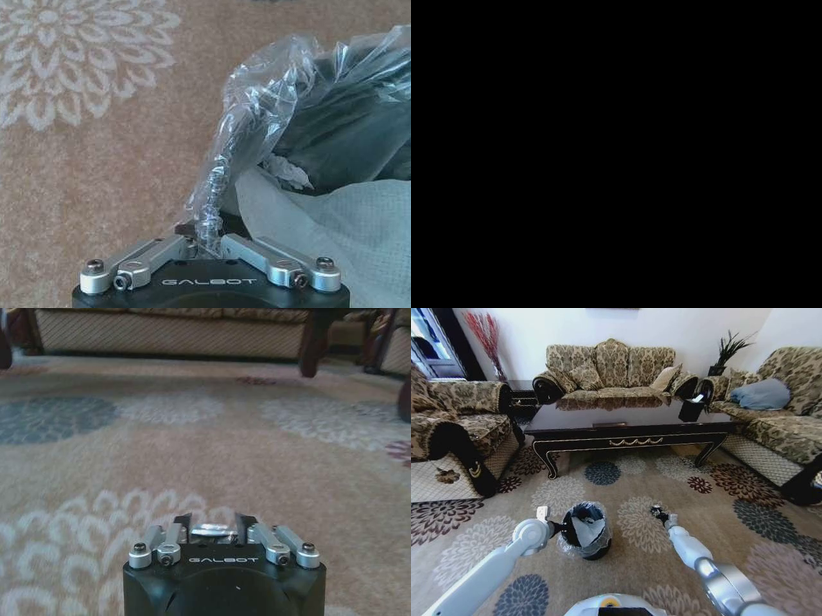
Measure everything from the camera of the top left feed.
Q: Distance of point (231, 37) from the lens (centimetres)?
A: About 63.6 cm from the camera.
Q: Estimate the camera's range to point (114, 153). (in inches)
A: It's about 19.2 in away.
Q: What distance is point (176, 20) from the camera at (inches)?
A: Its depth is about 24.6 in.
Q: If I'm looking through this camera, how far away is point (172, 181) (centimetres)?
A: Around 48.9 cm.
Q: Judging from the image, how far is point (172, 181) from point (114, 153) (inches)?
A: The distance is about 3.7 in.
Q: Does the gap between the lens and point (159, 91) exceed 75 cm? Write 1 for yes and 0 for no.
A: 0
